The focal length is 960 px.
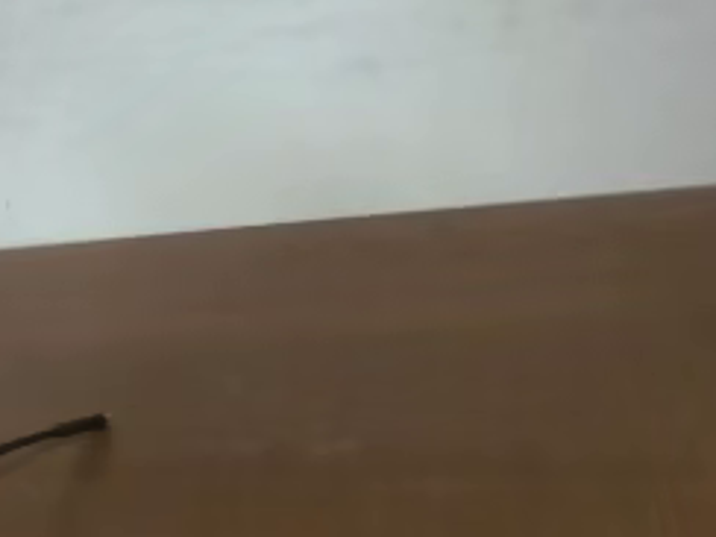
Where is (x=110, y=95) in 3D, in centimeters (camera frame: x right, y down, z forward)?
(-16.4, -11.3, 62.0)

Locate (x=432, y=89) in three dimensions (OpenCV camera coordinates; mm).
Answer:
(44, -109, 599)

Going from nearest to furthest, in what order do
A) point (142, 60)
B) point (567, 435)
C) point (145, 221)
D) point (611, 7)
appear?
point (567, 435)
point (611, 7)
point (142, 60)
point (145, 221)

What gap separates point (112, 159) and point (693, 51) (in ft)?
1.21

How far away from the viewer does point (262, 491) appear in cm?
39.3

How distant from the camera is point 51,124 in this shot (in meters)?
0.63

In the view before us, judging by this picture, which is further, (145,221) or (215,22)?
(145,221)

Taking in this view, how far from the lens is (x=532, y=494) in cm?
37.2

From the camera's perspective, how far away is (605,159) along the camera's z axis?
61.0cm

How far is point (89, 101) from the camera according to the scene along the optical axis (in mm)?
624

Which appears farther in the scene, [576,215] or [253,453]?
[576,215]

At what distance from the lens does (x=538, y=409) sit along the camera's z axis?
0.42 metres

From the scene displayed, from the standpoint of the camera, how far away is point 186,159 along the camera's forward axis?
636mm

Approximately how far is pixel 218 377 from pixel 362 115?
21.3cm

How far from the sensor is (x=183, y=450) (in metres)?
0.43

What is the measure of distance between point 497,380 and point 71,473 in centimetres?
20.1

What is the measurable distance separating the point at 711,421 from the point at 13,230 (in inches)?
19.21

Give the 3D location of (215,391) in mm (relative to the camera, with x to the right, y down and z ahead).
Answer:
(-71, 62, 468)

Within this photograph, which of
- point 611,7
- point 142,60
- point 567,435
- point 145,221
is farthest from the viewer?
point 145,221

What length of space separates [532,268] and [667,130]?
134mm

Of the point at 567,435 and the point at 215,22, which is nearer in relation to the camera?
the point at 567,435

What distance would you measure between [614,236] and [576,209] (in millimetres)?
47

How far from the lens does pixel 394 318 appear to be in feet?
1.68
